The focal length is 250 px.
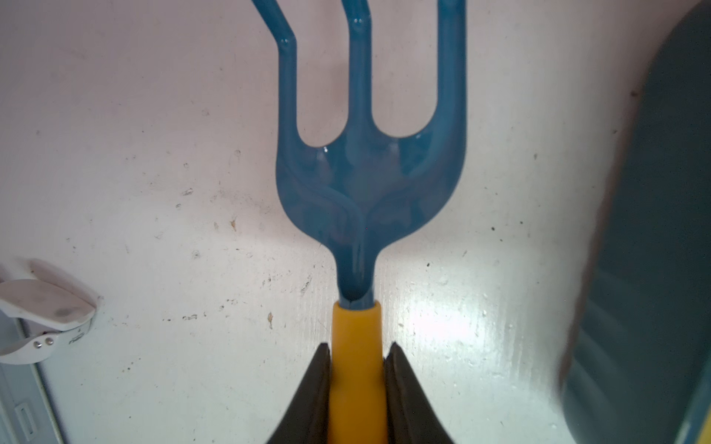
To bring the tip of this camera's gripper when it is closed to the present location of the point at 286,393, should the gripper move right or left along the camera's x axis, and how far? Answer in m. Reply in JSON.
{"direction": "left", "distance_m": 0.048}

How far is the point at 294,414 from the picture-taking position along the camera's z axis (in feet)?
0.21

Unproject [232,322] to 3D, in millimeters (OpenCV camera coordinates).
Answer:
(-83, 65, 166)

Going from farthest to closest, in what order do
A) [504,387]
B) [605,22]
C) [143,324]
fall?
[143,324], [504,387], [605,22]

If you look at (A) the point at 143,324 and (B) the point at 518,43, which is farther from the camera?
(A) the point at 143,324

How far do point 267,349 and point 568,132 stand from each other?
20.9 cm

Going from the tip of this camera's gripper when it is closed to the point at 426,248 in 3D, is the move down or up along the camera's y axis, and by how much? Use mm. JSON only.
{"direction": "up", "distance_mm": 35}

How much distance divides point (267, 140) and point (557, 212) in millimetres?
161

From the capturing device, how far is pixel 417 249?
0.14 meters

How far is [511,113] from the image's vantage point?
125mm

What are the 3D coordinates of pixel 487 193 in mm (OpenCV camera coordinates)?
(70, -13, 132)

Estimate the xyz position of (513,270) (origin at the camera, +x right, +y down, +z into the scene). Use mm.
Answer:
(87, 27, 137)

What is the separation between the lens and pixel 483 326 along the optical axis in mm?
144

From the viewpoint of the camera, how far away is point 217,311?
16.7 centimetres

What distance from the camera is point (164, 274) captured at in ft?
0.55

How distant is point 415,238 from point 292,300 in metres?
0.08

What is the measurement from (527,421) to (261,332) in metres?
0.17

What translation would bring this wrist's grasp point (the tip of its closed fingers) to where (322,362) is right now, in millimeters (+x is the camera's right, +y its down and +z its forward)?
(-11, -6, -13)

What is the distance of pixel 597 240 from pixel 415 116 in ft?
0.37

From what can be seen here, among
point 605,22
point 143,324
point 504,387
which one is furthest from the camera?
point 143,324

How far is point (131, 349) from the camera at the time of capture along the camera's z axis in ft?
0.60

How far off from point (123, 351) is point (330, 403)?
0.20m

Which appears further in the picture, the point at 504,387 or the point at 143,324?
the point at 143,324

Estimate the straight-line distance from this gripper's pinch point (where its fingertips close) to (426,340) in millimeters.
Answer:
72

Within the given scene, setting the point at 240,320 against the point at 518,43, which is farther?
the point at 240,320

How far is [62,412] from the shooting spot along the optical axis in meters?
0.20

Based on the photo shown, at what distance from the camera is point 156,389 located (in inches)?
7.33
